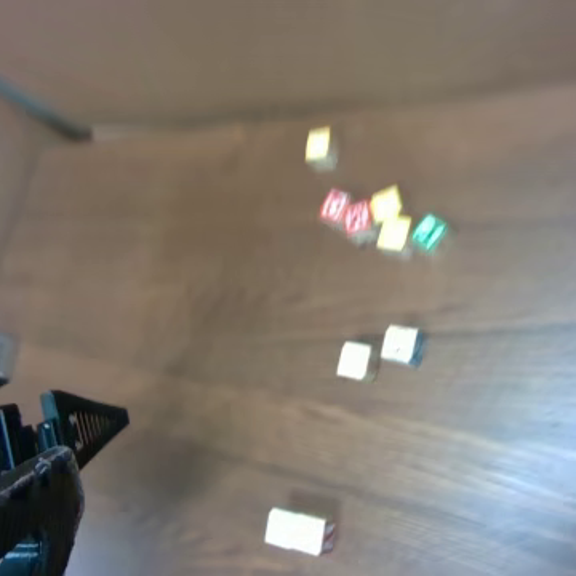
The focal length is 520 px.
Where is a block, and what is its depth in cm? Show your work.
Location: (298, 533)
Opposite edges: (268, 525), (333, 540)
Size in pixels = √((333 − 268)² + (540 − 525)²) = 67 px
Real size ≈ 6.6 cm
Depth = focal length × real size ÷ size in pixels = 520 × 6.6 ÷ 67 = 51.2 cm
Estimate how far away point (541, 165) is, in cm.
52.5
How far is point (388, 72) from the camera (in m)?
0.593
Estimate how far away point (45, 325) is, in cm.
82.5
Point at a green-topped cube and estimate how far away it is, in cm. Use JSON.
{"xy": [431, 231], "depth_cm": 52.5}
